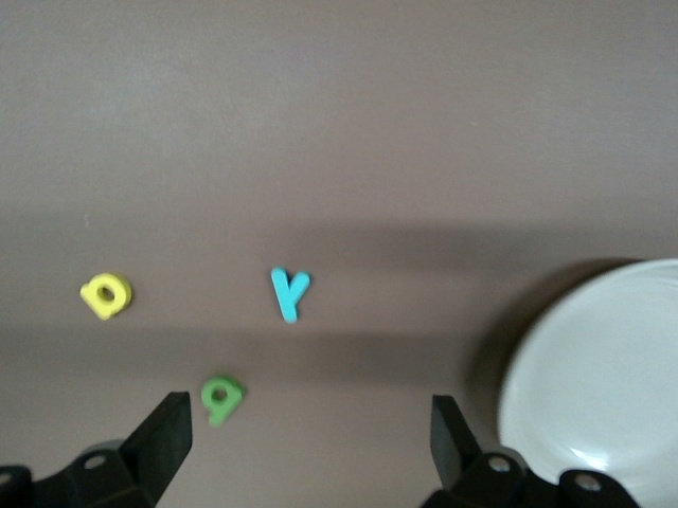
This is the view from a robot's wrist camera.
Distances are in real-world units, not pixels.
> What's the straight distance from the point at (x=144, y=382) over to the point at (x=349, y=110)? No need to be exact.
22 cm
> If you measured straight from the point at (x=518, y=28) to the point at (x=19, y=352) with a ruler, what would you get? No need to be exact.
37 cm
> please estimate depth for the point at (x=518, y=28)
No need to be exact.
24 cm
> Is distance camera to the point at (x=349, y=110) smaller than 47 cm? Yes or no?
yes
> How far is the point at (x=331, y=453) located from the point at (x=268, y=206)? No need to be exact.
18 cm
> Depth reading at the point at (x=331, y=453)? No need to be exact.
29 cm
